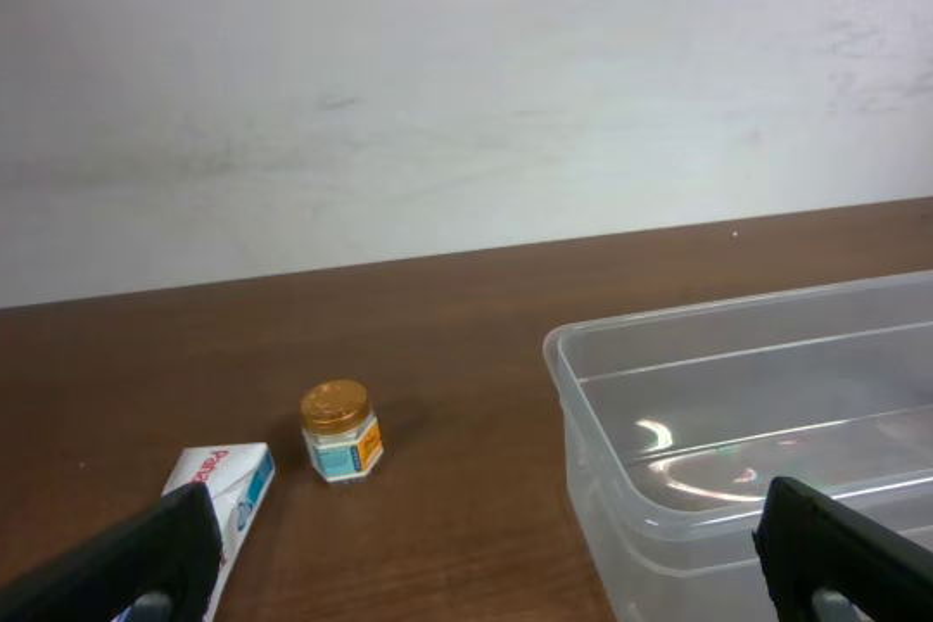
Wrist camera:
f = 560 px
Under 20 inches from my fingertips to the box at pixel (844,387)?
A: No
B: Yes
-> B
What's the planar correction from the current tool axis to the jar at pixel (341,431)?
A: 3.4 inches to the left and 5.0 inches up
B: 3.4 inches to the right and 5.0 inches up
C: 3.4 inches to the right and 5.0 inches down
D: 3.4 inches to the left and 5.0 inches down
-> D
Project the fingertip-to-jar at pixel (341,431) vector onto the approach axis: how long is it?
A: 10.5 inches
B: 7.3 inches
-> B
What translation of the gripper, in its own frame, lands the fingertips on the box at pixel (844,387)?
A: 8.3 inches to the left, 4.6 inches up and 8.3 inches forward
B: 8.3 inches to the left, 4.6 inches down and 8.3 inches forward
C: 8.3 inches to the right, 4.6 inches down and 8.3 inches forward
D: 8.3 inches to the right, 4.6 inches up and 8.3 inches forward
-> C
